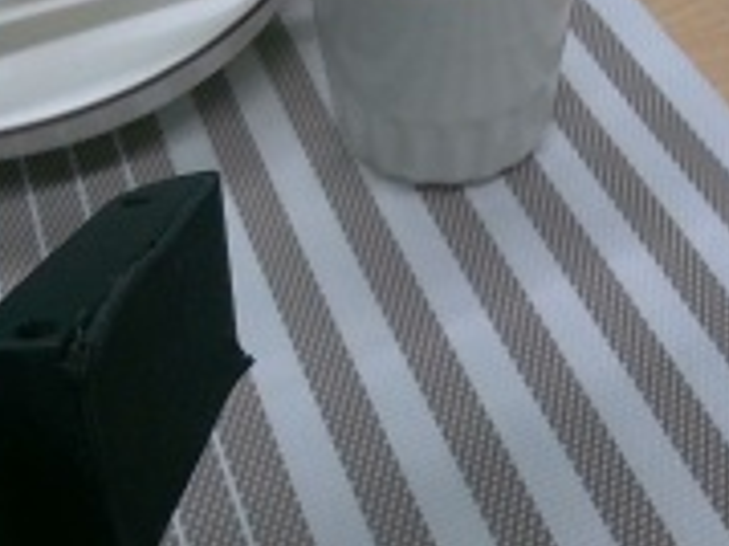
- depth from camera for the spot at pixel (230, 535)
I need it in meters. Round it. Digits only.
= 0.19
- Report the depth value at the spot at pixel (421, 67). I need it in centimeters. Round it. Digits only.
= 20
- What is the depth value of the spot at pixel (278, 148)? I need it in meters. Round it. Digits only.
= 0.25
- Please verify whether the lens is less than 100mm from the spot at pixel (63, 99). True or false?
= false
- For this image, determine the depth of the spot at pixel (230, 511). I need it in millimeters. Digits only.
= 194
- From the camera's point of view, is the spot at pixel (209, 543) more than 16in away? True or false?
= false
